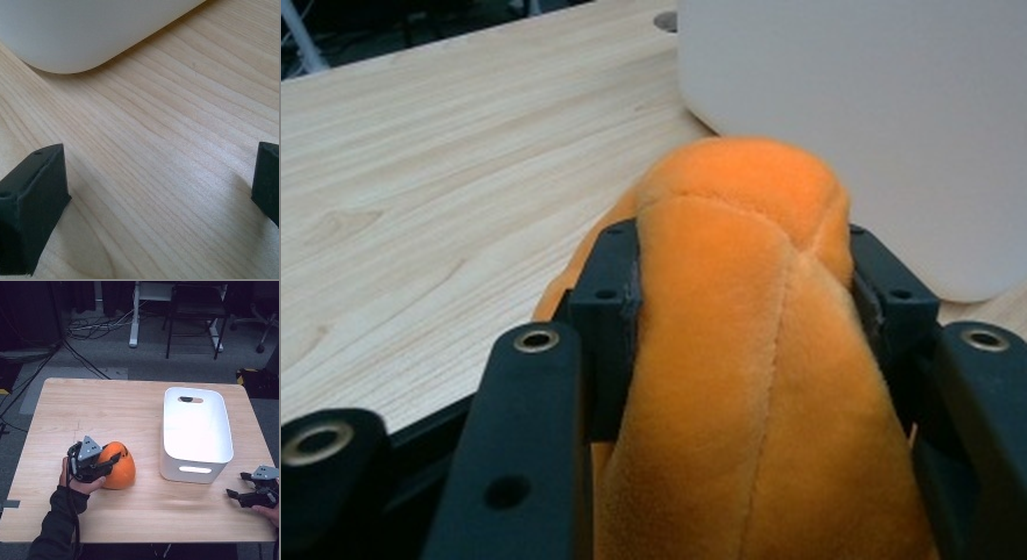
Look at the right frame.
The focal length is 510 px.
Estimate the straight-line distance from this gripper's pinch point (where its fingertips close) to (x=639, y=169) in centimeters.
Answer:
21.5

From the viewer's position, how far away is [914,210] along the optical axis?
20.8 cm

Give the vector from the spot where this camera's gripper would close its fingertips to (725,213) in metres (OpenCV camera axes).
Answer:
(-0.002, -0.007, -0.018)

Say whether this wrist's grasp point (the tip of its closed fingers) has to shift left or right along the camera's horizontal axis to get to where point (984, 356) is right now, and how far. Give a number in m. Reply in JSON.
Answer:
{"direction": "right", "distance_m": 0.032}

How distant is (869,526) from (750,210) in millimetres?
53

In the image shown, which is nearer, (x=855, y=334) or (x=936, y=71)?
(x=855, y=334)

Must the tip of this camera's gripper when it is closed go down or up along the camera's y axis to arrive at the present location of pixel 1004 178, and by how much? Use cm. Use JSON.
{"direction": "up", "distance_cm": 3.2}

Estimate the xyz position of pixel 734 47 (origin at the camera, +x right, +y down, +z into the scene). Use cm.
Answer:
(4.3, -12.4, 26.7)

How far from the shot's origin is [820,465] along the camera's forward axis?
0.07 metres

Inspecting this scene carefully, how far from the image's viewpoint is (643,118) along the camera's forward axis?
0.35 m

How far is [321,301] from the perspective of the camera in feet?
0.81

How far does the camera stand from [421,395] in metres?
0.21

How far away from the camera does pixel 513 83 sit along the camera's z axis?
15.04 inches

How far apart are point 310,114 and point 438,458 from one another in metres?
0.37

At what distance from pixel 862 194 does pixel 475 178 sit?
218 millimetres

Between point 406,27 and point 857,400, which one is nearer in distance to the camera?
point 857,400

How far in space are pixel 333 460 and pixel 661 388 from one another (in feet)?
0.14

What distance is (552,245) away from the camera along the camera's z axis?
27.0cm

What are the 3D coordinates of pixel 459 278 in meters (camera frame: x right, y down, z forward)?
(-0.094, -0.001, 0.256)

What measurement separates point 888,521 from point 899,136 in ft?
0.56

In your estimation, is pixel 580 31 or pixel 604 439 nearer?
pixel 604 439

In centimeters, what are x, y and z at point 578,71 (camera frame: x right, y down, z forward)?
(-5.7, -16.0, 39.4)

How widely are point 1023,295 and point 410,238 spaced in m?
0.32

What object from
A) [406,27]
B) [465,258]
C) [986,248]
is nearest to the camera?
[986,248]

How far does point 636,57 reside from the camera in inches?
16.08

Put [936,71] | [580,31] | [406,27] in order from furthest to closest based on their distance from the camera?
[406,27] > [580,31] > [936,71]

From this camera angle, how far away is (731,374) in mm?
76
